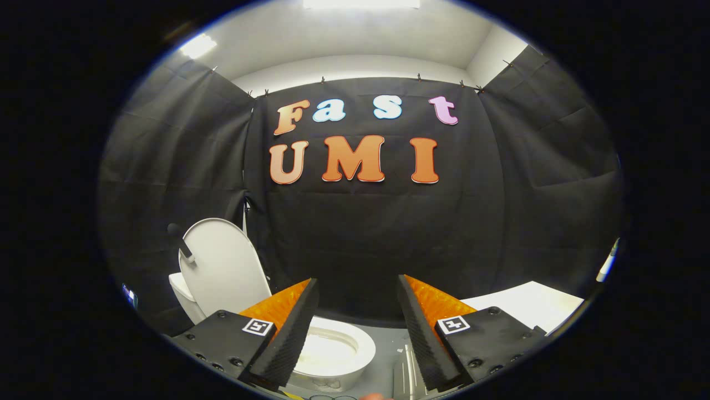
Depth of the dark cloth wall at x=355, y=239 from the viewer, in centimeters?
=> 113.2 centimeters.
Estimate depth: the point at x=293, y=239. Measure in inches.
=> 48.8 inches.
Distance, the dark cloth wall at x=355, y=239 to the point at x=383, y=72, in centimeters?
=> 161.3 centimeters.
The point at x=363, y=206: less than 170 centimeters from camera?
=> Yep.
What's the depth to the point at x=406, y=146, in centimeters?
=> 104.4 centimeters.
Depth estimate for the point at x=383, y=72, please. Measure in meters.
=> 1.165 meters.
